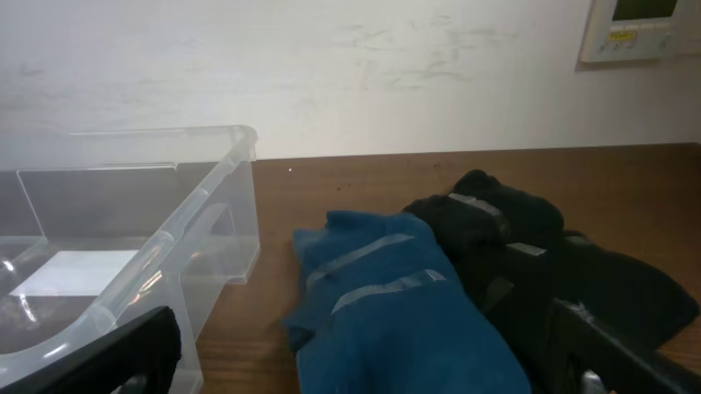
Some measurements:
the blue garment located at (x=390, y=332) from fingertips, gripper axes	right 24 millimeters, down 83 millimeters and forward 79 millimeters
